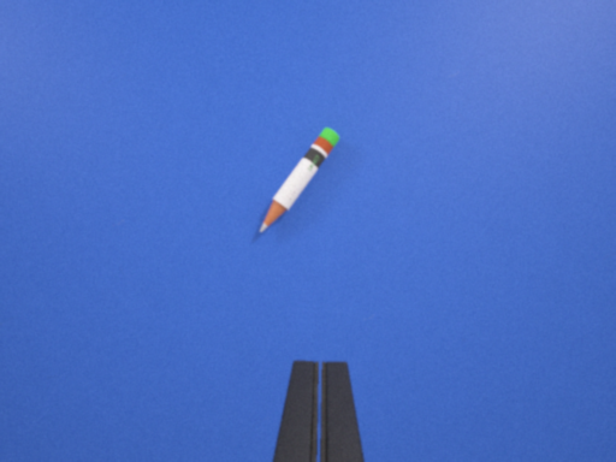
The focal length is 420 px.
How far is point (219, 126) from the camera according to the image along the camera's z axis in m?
0.378

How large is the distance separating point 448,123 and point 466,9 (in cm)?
11.2

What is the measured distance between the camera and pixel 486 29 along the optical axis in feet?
1.271

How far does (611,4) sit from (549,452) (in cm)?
40.3

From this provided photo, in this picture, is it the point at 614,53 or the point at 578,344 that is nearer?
the point at 578,344

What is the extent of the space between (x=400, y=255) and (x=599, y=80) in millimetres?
244

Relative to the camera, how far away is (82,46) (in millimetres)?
388

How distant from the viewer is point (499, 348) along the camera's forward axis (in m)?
0.353

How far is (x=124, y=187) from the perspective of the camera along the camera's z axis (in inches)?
14.62

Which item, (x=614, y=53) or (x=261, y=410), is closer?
(x=261, y=410)

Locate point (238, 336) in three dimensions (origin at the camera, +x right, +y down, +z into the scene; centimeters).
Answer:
(-5.8, 8.9, 35.5)

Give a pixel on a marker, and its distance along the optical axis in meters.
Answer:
(301,175), 0.355 meters

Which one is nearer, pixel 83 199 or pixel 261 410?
pixel 261 410

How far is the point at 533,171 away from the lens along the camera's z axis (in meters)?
0.371

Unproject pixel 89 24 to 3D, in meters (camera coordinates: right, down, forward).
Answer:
(-0.203, -0.191, 0.390)

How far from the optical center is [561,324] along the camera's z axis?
355 mm

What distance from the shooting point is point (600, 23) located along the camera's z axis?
388mm

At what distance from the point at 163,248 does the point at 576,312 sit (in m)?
0.357
